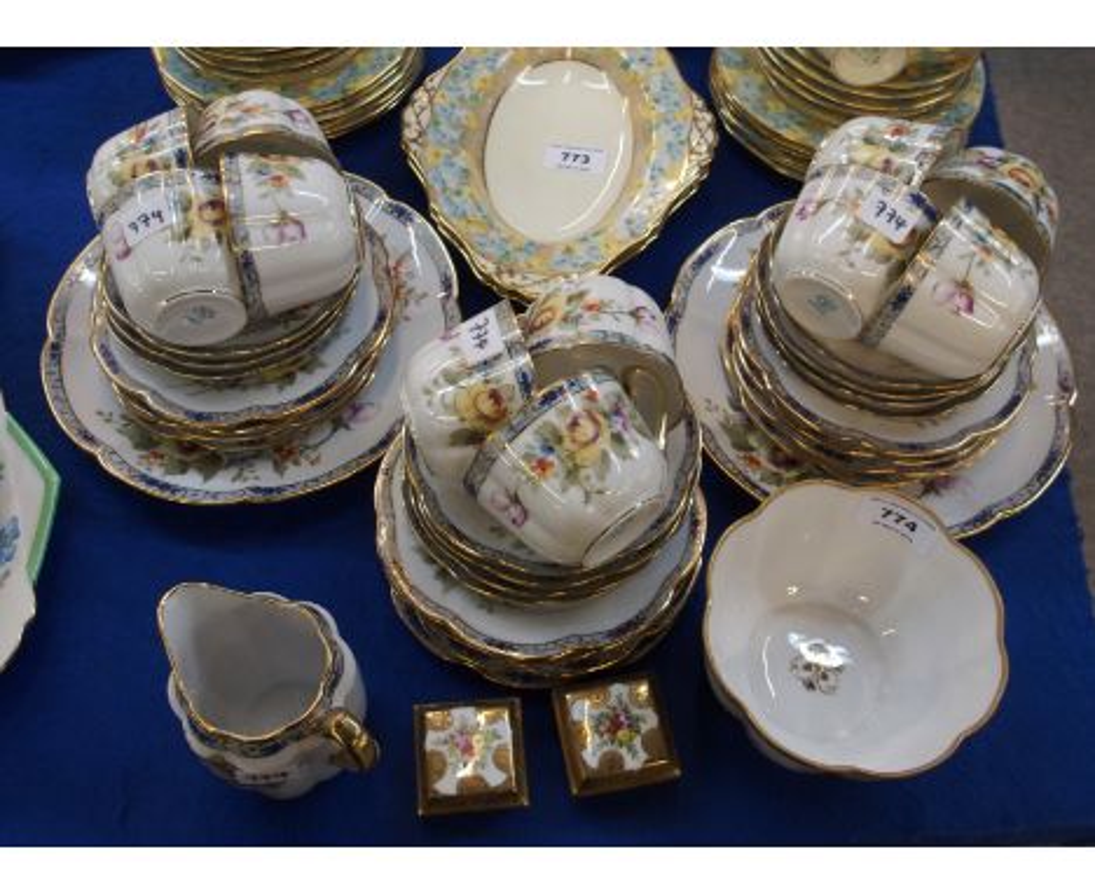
Operator: How far off is the gilt rimmed bowl @ (852,633) from the small gilt trinket box @ (614,736)?
[1] 8.3cm [2] 14.3cm
Robot: 2
Operator: The small gilt trinket box @ (614,736) — depth?
[1] 80.0cm [2] 151.8cm
Robot: 1
Operator: Estimate the camera's range to the gilt rimmed bowl.
[1] 85.6cm [2] 18.3cm [3] 39.6cm
Robot: 1
Operator: What is the distance between the camera and the surface at (572,450)?
[1] 47.4cm [2] 73.9cm
Robot: 2
Operator: Tell me the distance from the viewpoint to the surface at (686,141).
[1] 61.6cm [2] 39.5cm [3] 96.0cm [4] 25.3cm
Robot: 3
Operator: I want to know how far the surface at (693,291) is from the camera.
[1] 175.7cm [2] 337.2cm [3] 91.6cm
Robot: 3
Operator: I want to know how far the surface at (256,293) is from the camera.
[1] 80.7cm [2] 44.9cm
Robot: 1
